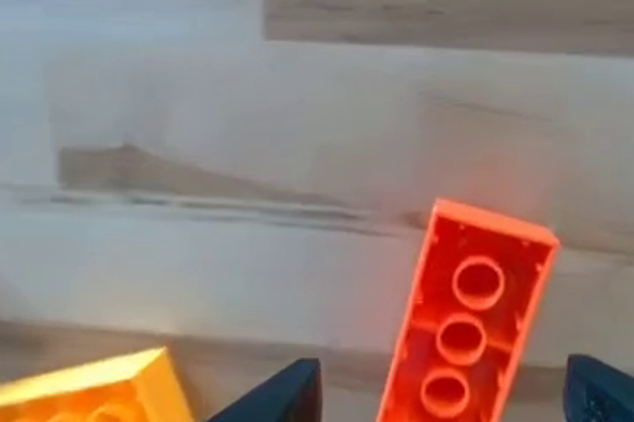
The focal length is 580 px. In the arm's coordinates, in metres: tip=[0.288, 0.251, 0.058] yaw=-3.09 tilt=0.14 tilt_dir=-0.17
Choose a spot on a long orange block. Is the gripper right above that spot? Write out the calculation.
Long orange block: pixel (487, 251)
Spot straight below the gripper: (455, 305)
Offset right in the picture: about 0.007 m
Offset up in the picture: about 0.014 m
Picture right, in the arm's axes = (cos(yaw), sin(yaw)) = (cos(-3.09), sin(-3.09)) = (-0.999, -0.052)
Picture up, in the arm's axes = (-sin(yaw), cos(yaw)) = (0.052, -0.999)
Move = offset right * picture right + offset up * picture up = 0.007 * (-0.999, -0.052) + 0.014 * (0.052, -0.999) = (-0.006, -0.014) m
New position = tip + move = (0.288, 0.251) + (-0.006, -0.014) = (0.282, 0.237) m
Distance to move = sqrt((-0.006)^2 + (-0.014)^2) = 0.015 m
Lined up (within 0.02 m)? 0.015 < 0.02, so yes
